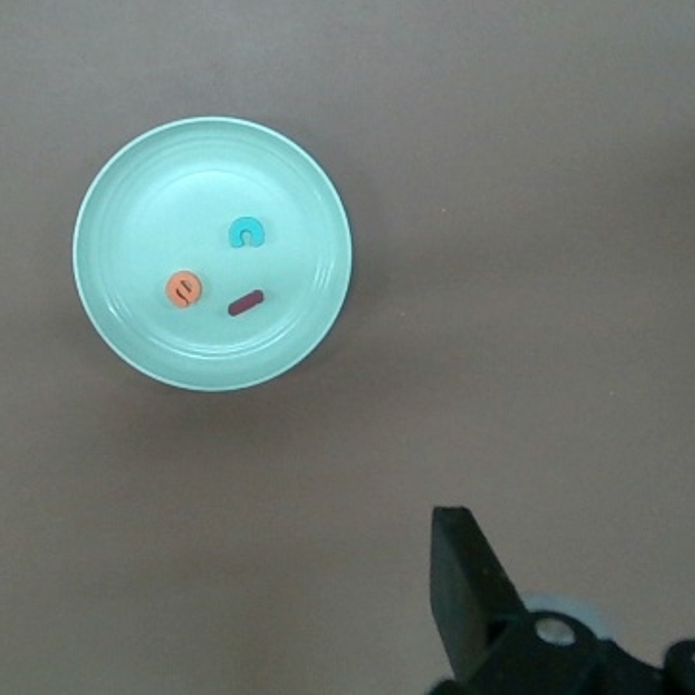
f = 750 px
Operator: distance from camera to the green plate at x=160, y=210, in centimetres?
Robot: 54.0cm.
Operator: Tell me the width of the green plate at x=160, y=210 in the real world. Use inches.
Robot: 7.7in.
